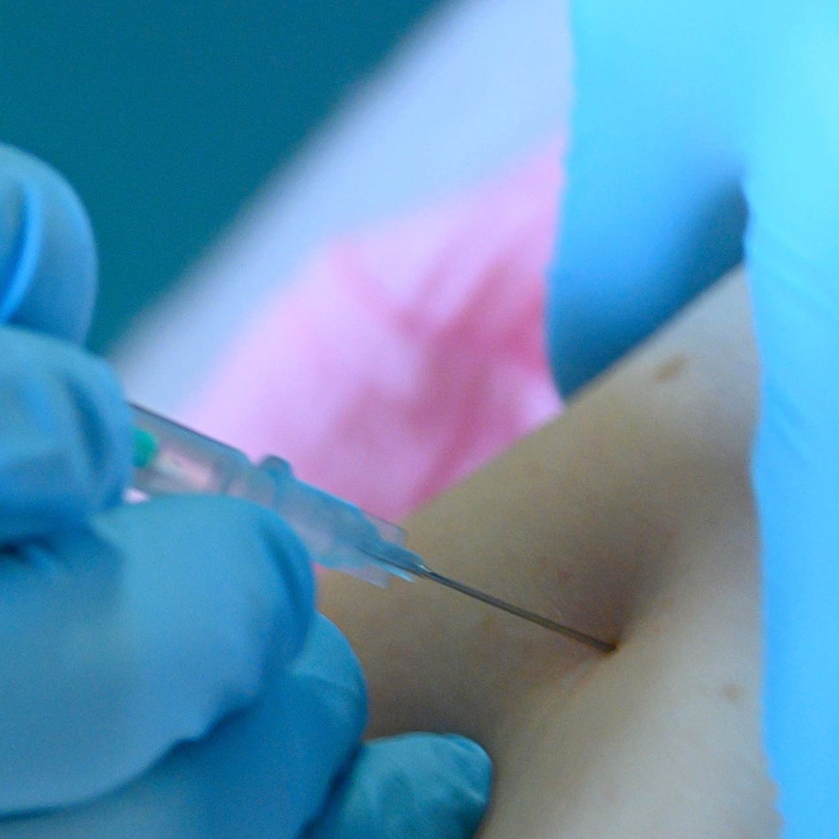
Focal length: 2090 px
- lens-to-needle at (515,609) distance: 6.5 inches
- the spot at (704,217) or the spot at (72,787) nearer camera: the spot at (72,787)
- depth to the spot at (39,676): 5.5 inches
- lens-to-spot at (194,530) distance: 5.9 inches
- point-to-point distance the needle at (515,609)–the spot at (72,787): 1.7 inches
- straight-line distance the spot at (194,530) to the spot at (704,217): 2.1 inches
